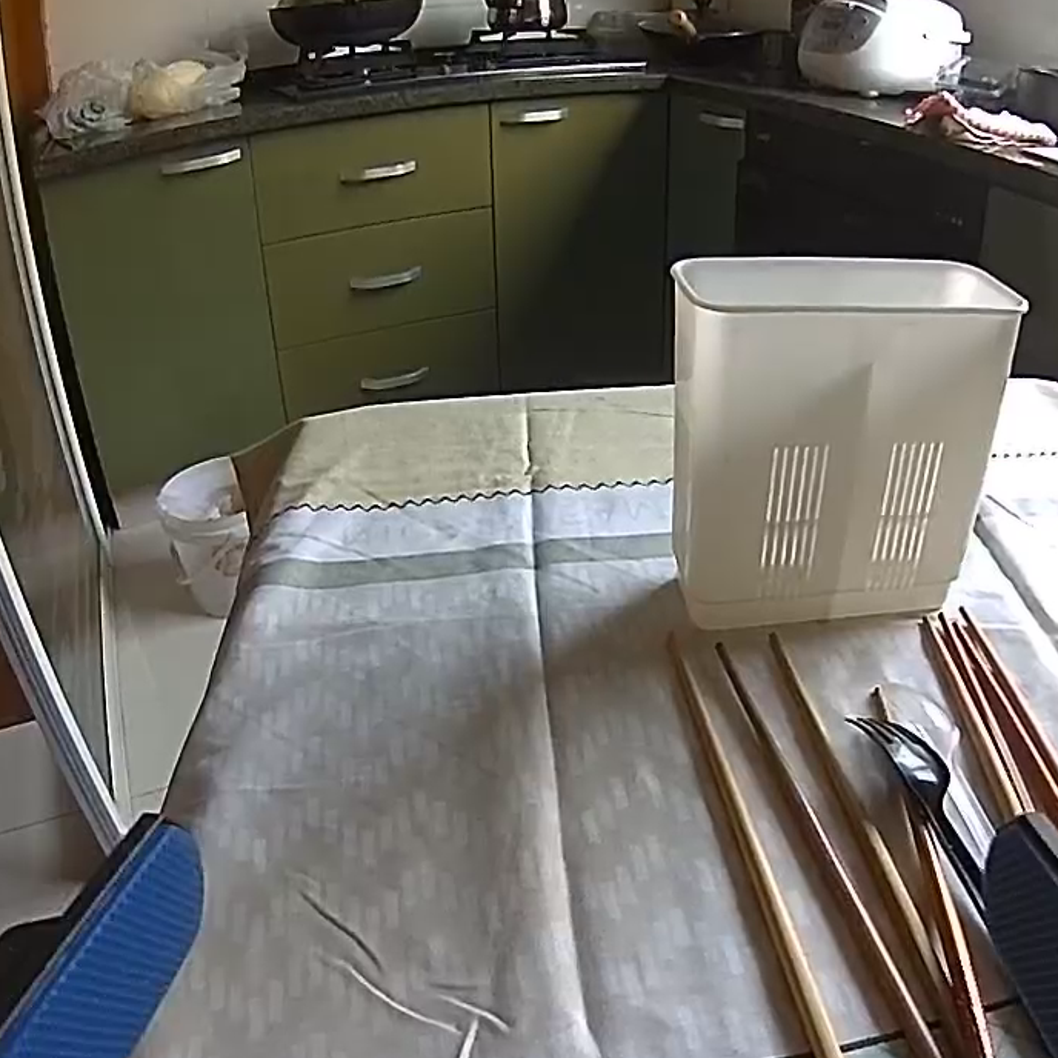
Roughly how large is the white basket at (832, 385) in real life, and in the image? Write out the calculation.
True size ≈ 16.5 cm
Opposite edges: (848, 259), (848, 615)
Size in the image = 615 - 259 = 356 px
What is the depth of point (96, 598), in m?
1.51
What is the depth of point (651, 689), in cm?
40.5
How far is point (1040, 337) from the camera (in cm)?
117.4
